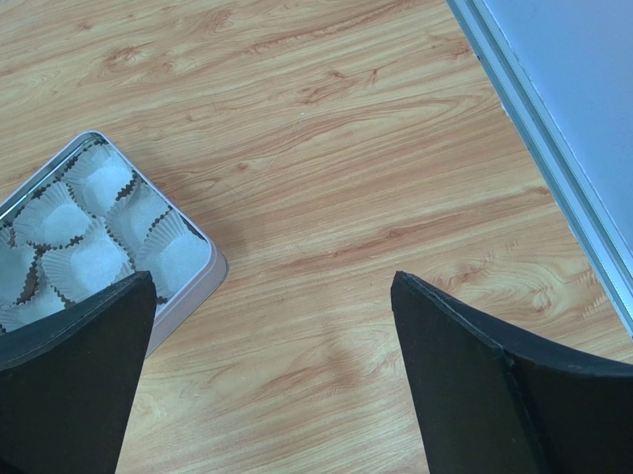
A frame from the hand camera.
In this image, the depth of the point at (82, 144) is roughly 0.378 metres.
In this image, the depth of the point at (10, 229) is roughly 0.369 metres.
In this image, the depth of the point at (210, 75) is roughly 0.453 metres.
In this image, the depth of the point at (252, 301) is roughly 0.379 metres.
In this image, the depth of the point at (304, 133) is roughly 0.428 metres.
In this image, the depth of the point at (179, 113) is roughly 0.440 metres.
